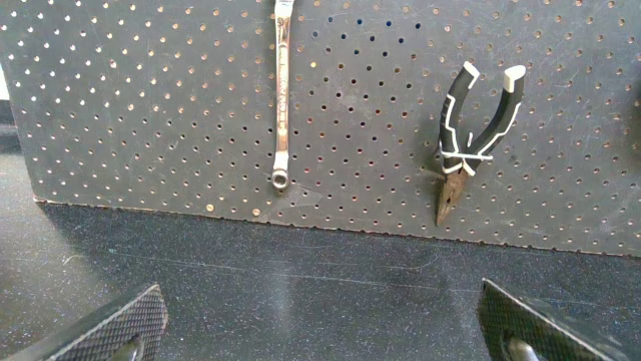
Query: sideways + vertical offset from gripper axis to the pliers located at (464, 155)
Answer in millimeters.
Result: 119 right, 32 down
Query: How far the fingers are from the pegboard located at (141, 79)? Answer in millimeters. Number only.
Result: 310
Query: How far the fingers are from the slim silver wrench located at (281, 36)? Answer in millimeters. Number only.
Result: 249
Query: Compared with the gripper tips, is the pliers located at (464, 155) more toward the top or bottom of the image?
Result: top
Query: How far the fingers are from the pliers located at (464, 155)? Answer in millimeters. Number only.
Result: 235
